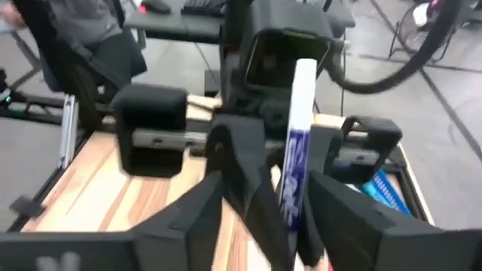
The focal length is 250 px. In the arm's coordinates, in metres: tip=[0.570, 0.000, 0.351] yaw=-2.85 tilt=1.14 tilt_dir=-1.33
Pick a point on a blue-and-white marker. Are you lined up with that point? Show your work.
Blue-and-white marker: at (294, 174)
Going straight down, the gripper lands at: (260, 192)
Offset right in the picture ≈ 0.013 m
Offset up in the picture ≈ 0.001 m
Picture right, in the arm's axes = (cos(yaw), sin(yaw)) = (cos(-2.85), sin(-2.85)) = (-0.958, -0.287)
Picture up, in the arm's axes = (-sin(yaw), cos(yaw)) = (0.287, -0.958)
Move = offset right × picture right + offset up × picture up = 0.013 × (-0.958, -0.287) + 0.001 × (0.287, -0.958) = (-0.012, -0.005) m
Goal = tip + move = (0.570, 0.000) + (-0.012, -0.005) = (0.558, -0.005) m
Length of the move = √((-0.012)² + (-0.005)²) = 0.013 m
Lined up (within 0.02 m)? 0.013 < 0.02, so yes
